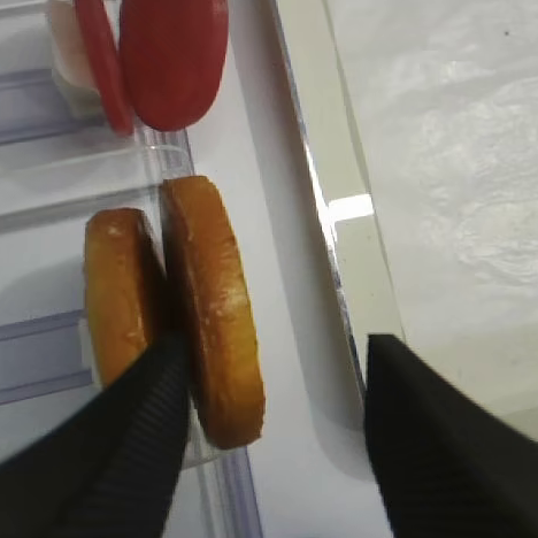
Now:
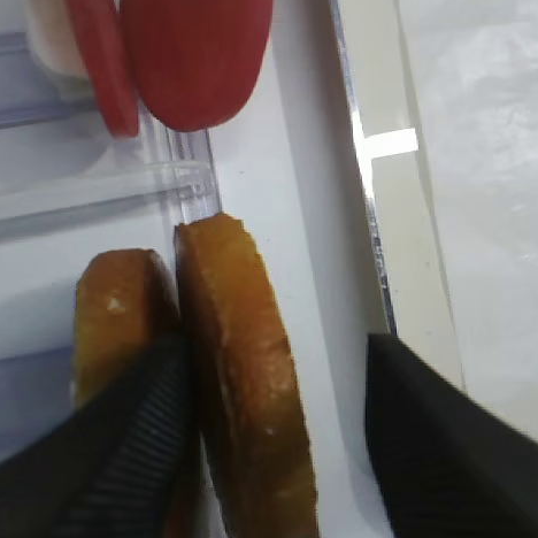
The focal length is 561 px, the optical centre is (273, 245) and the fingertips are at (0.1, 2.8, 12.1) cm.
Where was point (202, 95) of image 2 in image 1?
[179, 101]
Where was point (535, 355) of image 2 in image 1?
[461, 311]
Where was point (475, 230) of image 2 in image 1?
[406, 210]
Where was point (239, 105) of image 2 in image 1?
[207, 106]
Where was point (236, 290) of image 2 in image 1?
[200, 208]
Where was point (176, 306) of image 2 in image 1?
[161, 259]
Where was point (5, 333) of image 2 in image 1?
[21, 303]
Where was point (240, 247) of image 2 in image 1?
[204, 186]
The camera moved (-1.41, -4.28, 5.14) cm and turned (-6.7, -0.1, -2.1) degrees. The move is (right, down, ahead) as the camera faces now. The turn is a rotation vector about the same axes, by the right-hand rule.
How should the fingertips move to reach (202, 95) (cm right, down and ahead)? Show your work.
Same point in image 1: (179, 101)
Lens distortion: small
Corrected for the turn = (179, 101) rotated by (6.7, 0.1, 2.1) degrees = (183, 25)
Parallax in y = 25 − 95 = -70 px
Pixels from centre = 25 − 245 = -220 px
Depth = (focal length × move down − pixels from centre × move ahead) / parallax = (561 × (-4.28) − (-220) × 5.14) / (-70) = (-2401.08 − (-1130.8)) / (-70) = -1270.28 / (-70) = 18.1 cm
Right of the camera = (x − centre x) × depth / focal length = (202 − 273) × 18.1 / 561 = -2.3 cm
Down from the camera = (y − centre y) × depth / focal length = (95 − 245) × 18.1 / 561 = -4.8 cm
Offset = (right, down, depth) − fingertips = (-2.3, -4.8, 18.1) − (0.1, 2.8, 12.1) = (-2.4, -7.6, 6.0) cm
Between the fingers? no
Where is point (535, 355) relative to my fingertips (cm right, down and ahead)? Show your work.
Same point in image 1: (461, 311)
Lens distortion: small
Corrected for the turn = (461, 311) rotated by (6.7, 0.1, 2.1) degrees = (459, 252)
Parallax in y = 252 − 355 = -103 px
Pixels from centre = 252 − 245 = 7 px
Depth = (focal length × move down − pixels from centre × move ahead) / parallax = (561 × (-4.28) − 7 × 5.14) / (-103) = (-2401.08 − 35.98) / (-103) = -2437.06 / (-103) = 23.7 cm
Right of the camera ≈ 10.9 cm
Down from the camera ≈ 4.6 cm
Offset = (right, down, depth) − fingertips = (10.9, 4.6, 23.7) − (0.1, 2.8, 12.1) = (10.8, 1.8, 11.6) cm
Between the fingers? no
